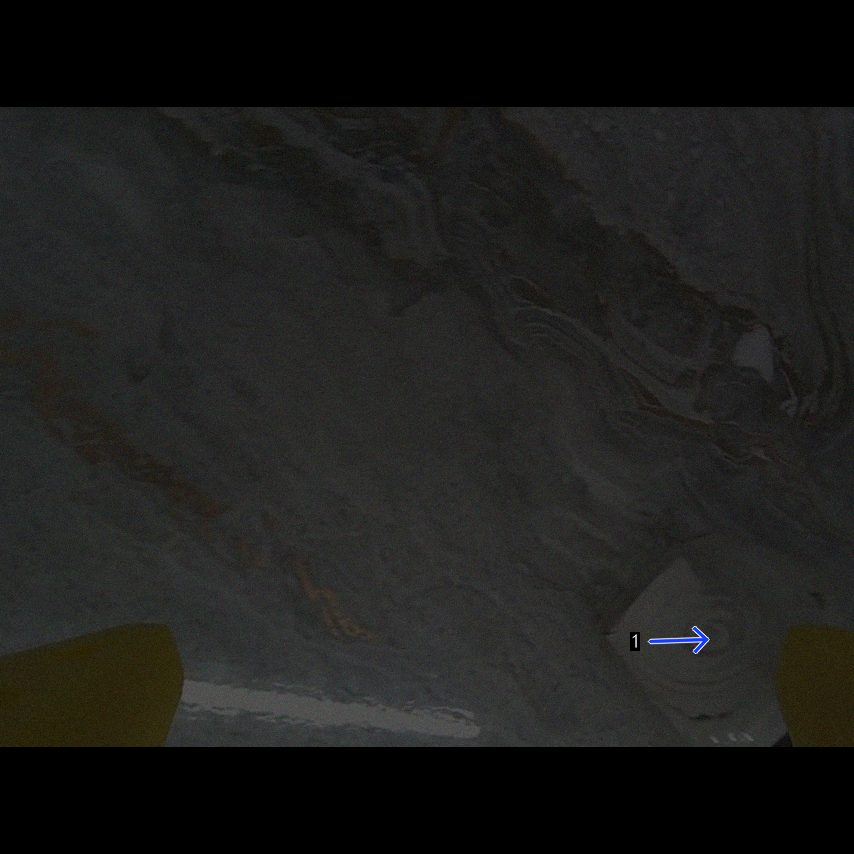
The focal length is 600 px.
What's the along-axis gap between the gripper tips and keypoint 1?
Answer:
Around 58 mm to go.
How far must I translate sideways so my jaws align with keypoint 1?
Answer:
Just about 65 mm right.
